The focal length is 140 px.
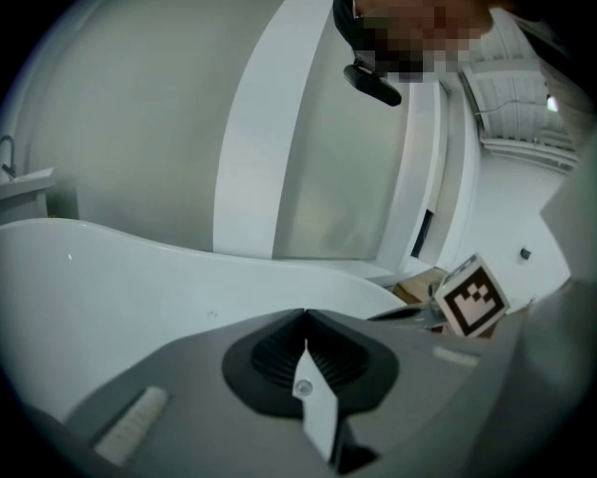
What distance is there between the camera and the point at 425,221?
1336 mm

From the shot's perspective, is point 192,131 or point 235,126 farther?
point 192,131

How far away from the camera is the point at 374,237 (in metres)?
0.96

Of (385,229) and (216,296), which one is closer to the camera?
(216,296)

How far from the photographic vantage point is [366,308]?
49.0cm

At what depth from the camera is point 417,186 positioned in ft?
2.49

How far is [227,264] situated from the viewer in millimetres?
428

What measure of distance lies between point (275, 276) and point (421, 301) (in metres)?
0.54

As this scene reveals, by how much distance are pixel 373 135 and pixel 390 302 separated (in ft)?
2.91

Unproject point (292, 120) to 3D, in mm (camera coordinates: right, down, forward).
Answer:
(-20, -385, 386)

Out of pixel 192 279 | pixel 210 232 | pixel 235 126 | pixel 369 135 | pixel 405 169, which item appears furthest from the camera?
pixel 405 169

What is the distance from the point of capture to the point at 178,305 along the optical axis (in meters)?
0.36

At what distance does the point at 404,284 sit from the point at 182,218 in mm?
960

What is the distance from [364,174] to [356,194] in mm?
129

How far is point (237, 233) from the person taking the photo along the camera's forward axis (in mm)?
455

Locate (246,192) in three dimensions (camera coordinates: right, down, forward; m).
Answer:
(-0.163, -0.144, 0.421)

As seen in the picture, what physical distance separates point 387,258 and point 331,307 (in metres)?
0.69

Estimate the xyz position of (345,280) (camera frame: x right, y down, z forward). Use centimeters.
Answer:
(18.8, 16.8, 54.8)

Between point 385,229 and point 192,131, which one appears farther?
point 385,229

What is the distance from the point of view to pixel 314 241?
780mm

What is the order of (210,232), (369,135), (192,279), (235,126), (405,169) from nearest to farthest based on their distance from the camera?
(235,126)
(192,279)
(210,232)
(369,135)
(405,169)

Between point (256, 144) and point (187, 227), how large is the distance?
0.45 metres

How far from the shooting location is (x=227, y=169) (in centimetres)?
37.7
